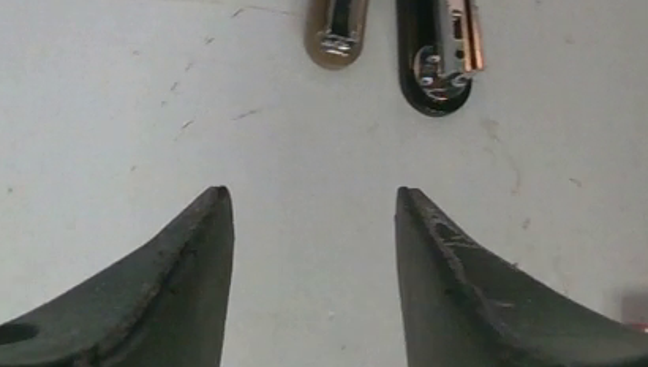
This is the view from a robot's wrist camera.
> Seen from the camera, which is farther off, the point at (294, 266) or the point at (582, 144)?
The point at (582, 144).
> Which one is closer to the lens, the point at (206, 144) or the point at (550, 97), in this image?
the point at (206, 144)
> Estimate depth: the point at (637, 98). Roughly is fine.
I'd say 37 centimetres.
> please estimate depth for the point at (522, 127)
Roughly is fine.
Roughly 35 centimetres.
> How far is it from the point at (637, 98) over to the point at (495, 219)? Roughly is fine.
Estimated: 11 centimetres.
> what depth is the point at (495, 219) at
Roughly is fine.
I'd say 34 centimetres.
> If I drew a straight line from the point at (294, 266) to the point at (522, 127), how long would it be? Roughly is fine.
approx 14 centimetres
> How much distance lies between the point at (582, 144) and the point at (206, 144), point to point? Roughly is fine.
20 centimetres
